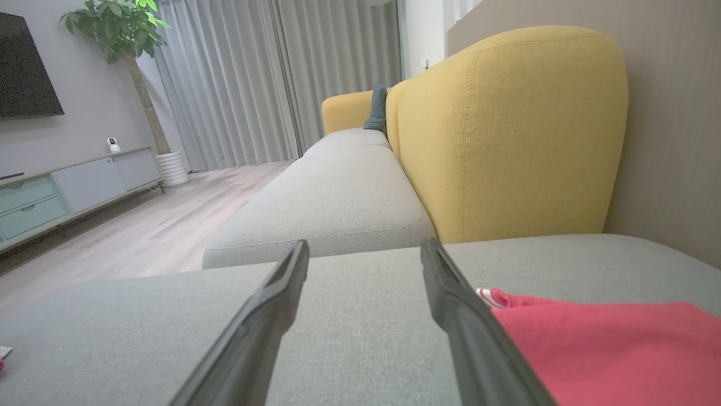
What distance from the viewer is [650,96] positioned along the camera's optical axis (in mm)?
435

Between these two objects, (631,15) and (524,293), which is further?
(631,15)

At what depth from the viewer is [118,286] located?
1.519ft

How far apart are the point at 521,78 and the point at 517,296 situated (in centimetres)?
37.2

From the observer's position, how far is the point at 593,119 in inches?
17.51

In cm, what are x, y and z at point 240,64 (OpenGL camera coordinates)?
(-148.1, 196.6, -335.2)

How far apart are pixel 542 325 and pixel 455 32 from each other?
1599 millimetres

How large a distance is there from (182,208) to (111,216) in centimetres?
71.1

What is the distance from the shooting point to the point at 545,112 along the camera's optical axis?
443mm

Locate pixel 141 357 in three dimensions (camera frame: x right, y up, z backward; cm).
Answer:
(-23.1, -14.0, -28.3)

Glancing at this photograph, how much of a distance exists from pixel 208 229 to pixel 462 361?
191.1 cm

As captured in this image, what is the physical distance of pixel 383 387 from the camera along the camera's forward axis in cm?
21.9

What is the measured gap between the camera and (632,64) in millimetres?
458

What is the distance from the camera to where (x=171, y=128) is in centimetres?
347.2

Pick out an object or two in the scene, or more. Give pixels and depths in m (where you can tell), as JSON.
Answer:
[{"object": "leafy potted plant", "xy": [127, 28], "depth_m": 2.552}, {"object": "long sofa", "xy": [338, 192], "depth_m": 0.776}, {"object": "dark television", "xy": [25, 73]}, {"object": "low cabinet", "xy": [67, 192], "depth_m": 1.892}]

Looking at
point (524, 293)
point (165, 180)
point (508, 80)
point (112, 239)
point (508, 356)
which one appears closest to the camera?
point (508, 356)

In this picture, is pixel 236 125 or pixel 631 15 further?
pixel 236 125

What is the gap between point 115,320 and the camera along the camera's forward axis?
0.35 metres
